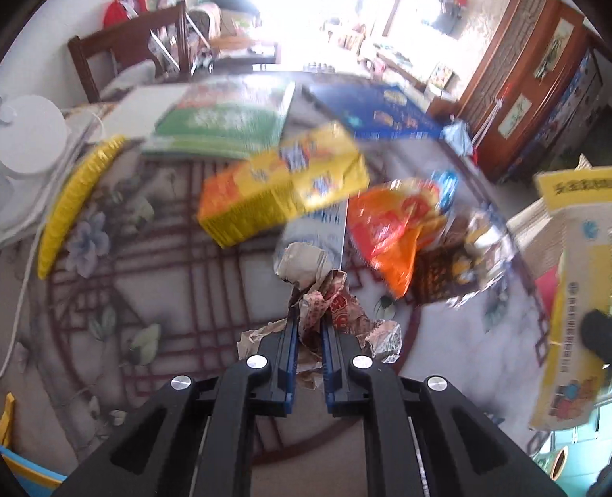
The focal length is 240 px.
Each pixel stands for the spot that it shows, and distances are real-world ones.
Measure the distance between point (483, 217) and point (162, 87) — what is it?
562 mm

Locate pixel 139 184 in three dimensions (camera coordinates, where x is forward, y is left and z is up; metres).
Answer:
(0.232, 0.196, 0.077)

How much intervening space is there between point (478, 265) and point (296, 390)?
174mm

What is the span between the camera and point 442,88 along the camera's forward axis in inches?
77.46

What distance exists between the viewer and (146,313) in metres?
0.17

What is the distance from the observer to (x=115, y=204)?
0.700 feet

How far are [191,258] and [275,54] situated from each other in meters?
1.90

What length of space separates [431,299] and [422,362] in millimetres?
59

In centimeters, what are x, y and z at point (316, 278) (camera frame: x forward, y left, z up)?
(11.8, -0.5, -1.4)

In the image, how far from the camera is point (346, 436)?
5.79 inches

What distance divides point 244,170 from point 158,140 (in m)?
0.17

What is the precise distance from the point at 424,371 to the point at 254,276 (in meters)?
0.18

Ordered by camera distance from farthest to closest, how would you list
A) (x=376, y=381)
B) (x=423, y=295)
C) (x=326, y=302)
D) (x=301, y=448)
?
(x=423, y=295) > (x=301, y=448) > (x=326, y=302) > (x=376, y=381)

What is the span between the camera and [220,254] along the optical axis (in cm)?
20.8

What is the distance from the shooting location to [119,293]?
0.17 metres

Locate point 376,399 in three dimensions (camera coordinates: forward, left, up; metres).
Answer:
(0.059, -0.020, -0.044)

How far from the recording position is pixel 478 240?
0.512ft

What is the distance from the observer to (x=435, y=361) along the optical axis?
0.617ft

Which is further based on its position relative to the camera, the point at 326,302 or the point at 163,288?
the point at 163,288

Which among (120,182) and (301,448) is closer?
(301,448)

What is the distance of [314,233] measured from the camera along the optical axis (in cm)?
19.1

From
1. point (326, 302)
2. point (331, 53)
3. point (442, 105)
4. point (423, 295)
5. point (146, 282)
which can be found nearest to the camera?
point (326, 302)

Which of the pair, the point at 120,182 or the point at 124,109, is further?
the point at 124,109
